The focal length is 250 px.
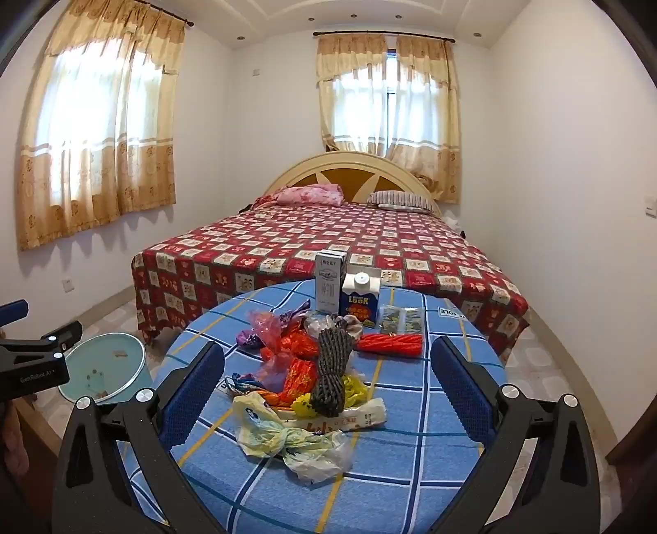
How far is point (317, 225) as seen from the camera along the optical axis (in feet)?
4.777

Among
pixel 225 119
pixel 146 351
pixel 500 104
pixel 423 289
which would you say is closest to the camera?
pixel 423 289

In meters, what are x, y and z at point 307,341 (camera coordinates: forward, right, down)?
(0.382, -0.027, 0.111)

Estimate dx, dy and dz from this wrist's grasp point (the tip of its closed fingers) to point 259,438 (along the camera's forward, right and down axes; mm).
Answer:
(90, -70, 143)

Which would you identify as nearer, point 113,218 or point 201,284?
point 201,284

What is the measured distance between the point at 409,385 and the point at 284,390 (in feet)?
0.586

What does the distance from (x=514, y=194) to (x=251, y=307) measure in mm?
2404

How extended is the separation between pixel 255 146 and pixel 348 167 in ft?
3.727

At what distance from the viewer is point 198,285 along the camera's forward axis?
92.0cm

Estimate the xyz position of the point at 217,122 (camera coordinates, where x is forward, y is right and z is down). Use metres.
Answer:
(2.398, -1.254, -1.714)

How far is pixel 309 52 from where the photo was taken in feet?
6.994

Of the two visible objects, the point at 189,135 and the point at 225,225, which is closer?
the point at 225,225

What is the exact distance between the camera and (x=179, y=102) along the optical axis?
1.767m

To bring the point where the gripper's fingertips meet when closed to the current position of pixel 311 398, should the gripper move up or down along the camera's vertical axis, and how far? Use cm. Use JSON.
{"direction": "down", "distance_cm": 10.3}

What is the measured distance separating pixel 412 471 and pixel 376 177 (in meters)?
2.593

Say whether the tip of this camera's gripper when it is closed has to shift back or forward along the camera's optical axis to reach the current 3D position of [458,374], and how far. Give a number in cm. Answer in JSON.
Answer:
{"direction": "back", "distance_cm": 4.8}

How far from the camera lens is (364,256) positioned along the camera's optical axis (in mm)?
875

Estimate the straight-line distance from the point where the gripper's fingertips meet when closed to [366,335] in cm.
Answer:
30.1

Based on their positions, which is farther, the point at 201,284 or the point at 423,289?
the point at 201,284

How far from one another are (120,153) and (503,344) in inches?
96.04

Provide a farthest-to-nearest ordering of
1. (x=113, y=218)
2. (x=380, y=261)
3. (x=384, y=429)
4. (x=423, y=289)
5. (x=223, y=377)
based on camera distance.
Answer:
(x=113, y=218) > (x=380, y=261) > (x=423, y=289) > (x=223, y=377) > (x=384, y=429)

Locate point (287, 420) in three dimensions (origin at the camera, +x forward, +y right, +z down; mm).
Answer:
(265, -45, 182)

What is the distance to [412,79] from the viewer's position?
2014 mm

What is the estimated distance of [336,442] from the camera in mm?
220

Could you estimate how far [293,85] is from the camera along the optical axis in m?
2.324

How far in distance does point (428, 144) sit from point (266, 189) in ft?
6.134

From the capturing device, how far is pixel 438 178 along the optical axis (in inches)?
91.90
